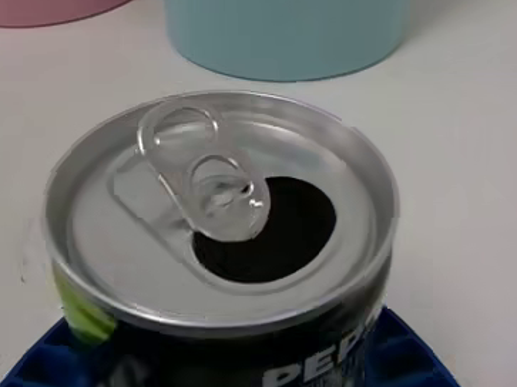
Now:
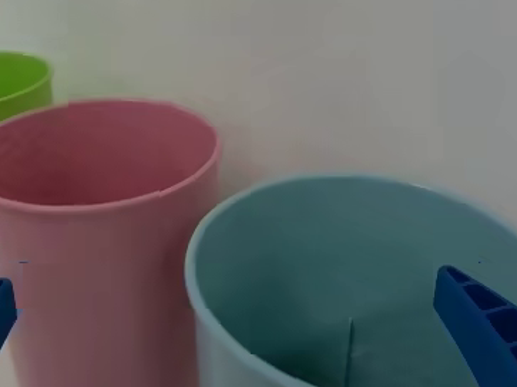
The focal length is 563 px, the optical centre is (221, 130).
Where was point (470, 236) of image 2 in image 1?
out of view
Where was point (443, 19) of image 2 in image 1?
out of view
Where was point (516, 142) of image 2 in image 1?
out of view
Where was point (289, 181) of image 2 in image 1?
out of view
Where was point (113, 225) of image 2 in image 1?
out of view
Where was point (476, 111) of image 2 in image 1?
out of view
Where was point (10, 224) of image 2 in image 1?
out of view
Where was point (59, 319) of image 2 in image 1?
out of view
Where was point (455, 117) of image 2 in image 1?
out of view
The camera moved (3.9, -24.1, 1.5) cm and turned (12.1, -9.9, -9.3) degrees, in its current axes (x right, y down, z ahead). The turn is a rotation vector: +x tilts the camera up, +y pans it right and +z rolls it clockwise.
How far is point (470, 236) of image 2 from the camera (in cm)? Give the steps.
Same point in image 1: out of view, so can't triangulate
Depth by eye ≈ 28.9 cm
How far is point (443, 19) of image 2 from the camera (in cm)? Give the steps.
Same point in image 1: out of view, so can't triangulate
Depth by eye ≈ 33.2 cm
